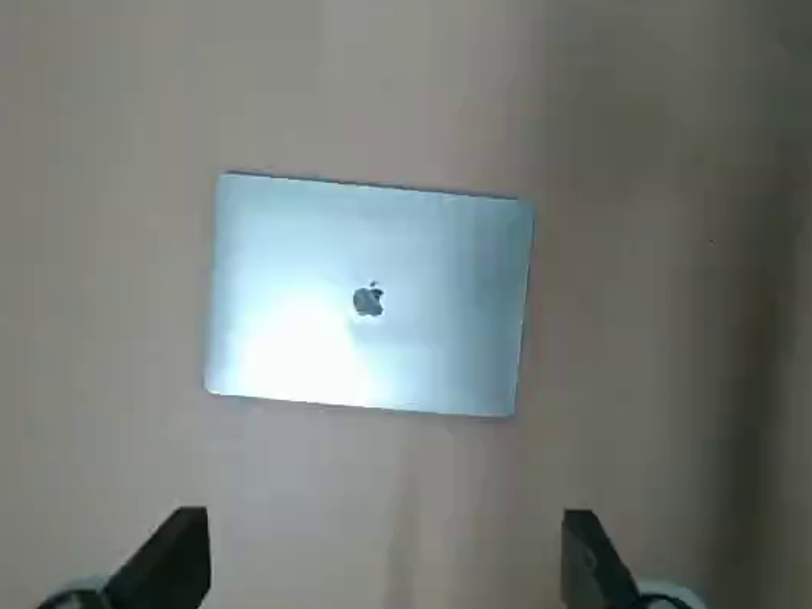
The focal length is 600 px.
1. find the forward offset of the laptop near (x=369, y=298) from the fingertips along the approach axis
~43.7 centimetres
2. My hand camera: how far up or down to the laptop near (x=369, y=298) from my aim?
up 2.0 centimetres
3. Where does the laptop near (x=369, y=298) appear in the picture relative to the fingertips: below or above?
above
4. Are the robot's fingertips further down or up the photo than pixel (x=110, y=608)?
up
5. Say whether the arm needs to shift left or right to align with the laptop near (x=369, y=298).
left
